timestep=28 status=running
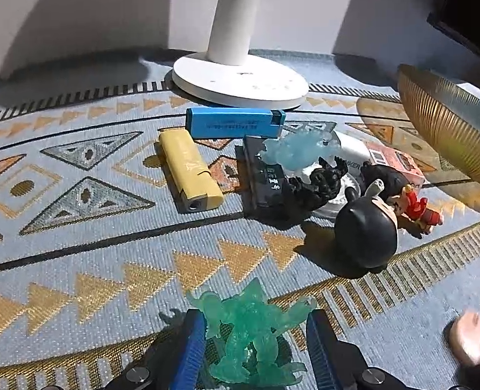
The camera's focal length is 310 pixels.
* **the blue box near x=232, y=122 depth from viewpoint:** 234 mm.
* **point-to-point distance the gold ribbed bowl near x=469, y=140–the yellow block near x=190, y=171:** 265 mm.
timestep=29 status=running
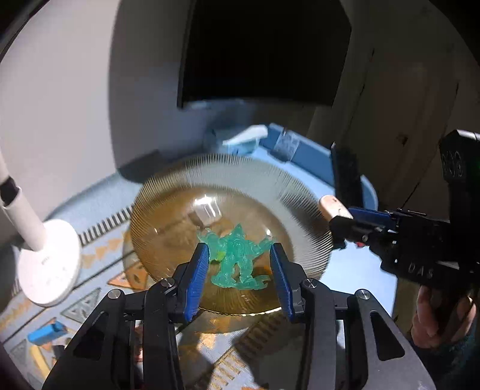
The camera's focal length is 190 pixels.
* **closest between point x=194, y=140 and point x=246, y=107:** Point x=194, y=140.
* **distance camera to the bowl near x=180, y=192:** 292 mm.
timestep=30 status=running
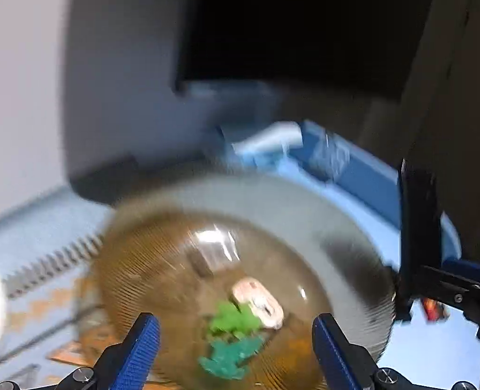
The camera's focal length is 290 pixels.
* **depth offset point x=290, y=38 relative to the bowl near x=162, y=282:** 69 mm.
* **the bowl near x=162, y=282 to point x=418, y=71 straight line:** 1871 mm.
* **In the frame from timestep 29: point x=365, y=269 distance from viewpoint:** 271 mm.
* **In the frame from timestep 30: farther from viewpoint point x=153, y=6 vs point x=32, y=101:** Point x=153, y=6.
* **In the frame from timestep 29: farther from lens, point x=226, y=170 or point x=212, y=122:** Point x=212, y=122.
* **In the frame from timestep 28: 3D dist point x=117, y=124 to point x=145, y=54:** 180 mm.
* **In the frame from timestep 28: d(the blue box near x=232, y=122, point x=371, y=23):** 395 mm.
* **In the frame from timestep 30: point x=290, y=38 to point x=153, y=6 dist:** 174 mm.
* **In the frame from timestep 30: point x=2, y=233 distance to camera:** 255 mm.
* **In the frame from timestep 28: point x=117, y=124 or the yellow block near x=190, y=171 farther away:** Point x=117, y=124.
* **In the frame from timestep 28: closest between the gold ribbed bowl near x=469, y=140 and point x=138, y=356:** Point x=138, y=356.
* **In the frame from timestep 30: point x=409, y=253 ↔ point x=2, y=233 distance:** 471 mm.
